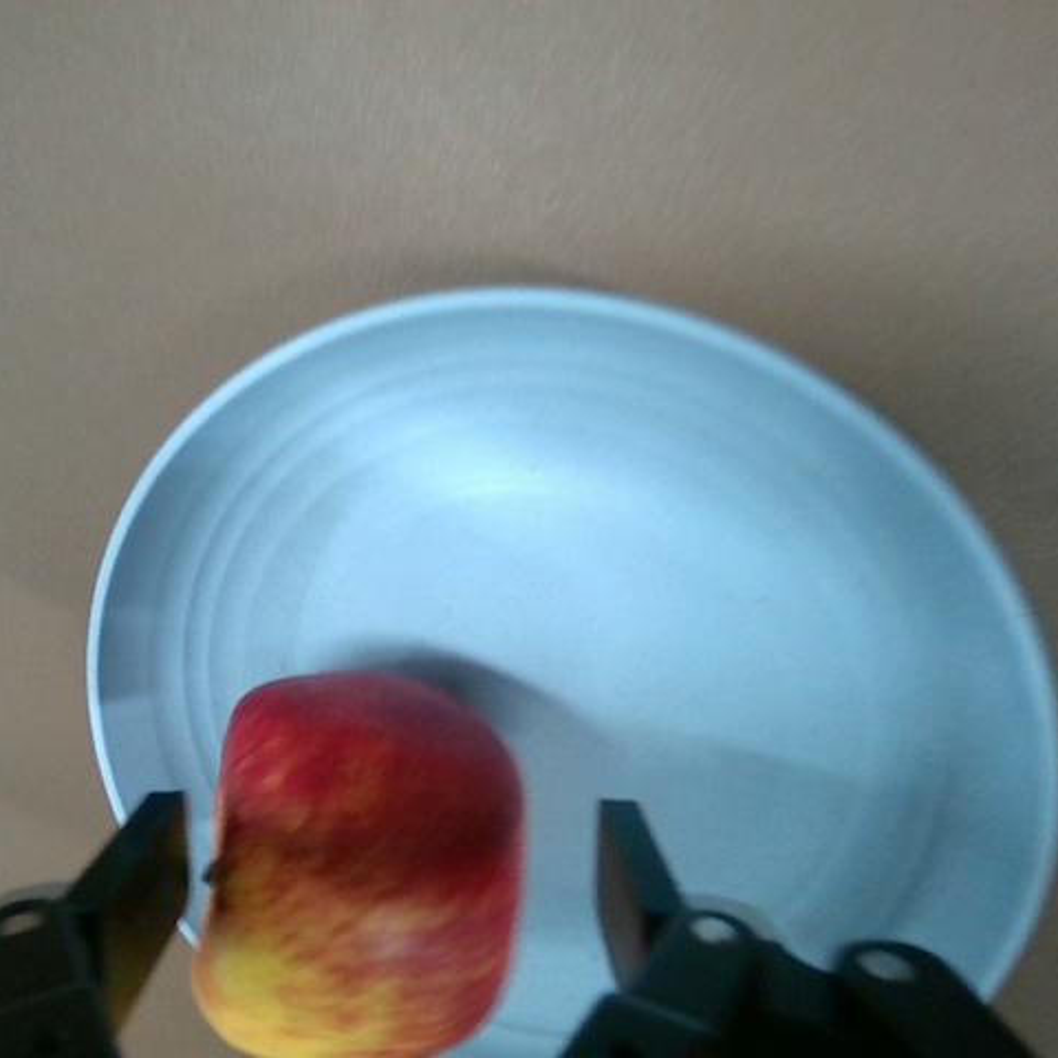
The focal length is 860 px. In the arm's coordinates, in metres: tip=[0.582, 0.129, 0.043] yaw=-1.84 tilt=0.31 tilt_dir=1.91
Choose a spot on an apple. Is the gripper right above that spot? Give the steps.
Apple: pixel (358, 935)
Spot straight below the gripper: (391, 861)
Gap right in the image ≈ 0.002 m
Gap up in the image ≈ 0.004 m
Image right, in the arm's axes = (cos(yaw), sin(yaw)) = (cos(-1.84), sin(-1.84)) = (-0.266, -0.964)
Image up, in the arm's axes = (-sin(yaw), cos(yaw)) = (0.964, -0.266)
Move = gap right × image right + gap up × image up = 0.002 × (-0.266, -0.964) + 0.004 × (0.964, -0.266) = (0.003, -0.003) m
Goal = tip + move = (0.582, 0.129) + (0.003, -0.003) = (0.585, 0.126) m
Length of the move = √(0.003² + (-0.003)²) = 0.004 m
Lined up (within 0.02 m)? 0.004 < 0.02, so yes
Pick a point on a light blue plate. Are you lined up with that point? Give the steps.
Light blue plate: pixel (594, 512)
Spot straight below the gripper: (391, 861)
Gap right in the image ≈ 0.033 m
Gap up in the image ≈ 0.062 m
Image right, in the arm's axes = (cos(yaw), sin(yaw)) = (cos(-1.84), sin(-1.84)) = (-0.266, -0.964)
Image up, in the arm's axes = (-sin(yaw), cos(yaw)) = (0.964, -0.266)
Move = gap right × image right + gap up × image up = 0.033 × (-0.266, -0.964) + 0.062 × (0.964, -0.266) = (0.051, -0.048) m
Goal = tip + move = (0.582, 0.129) + (0.051, -0.048) = (0.633, 0.081) m
Length of the move = √(0.051² + (-0.048)²) = 0.070 m
Lined up (within 0.02 m)? 0.070 ≥ 0.02, so no
